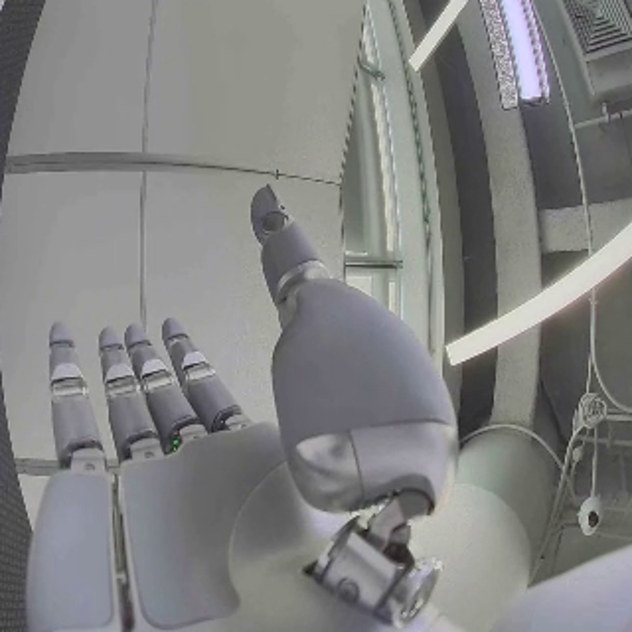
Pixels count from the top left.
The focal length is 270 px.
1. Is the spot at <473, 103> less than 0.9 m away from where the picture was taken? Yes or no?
No
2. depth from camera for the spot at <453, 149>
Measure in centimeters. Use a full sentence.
The spot at <453, 149> lies at roughly 182.7 cm from the camera.
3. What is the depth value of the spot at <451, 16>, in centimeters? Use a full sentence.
In camera coordinates, the spot at <451, 16> has a depth of 107.7 cm.
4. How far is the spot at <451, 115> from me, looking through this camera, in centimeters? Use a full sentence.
The depth of the spot at <451, 115> is 178.6 cm.
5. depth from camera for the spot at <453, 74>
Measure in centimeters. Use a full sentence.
The z-distance from the camera to the spot at <453, 74> is 170.5 cm.
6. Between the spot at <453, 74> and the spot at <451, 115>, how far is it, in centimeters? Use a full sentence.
The direct distance between the spot at <451, 115> and the spot at <453, 74> works out to 30.2 cm.
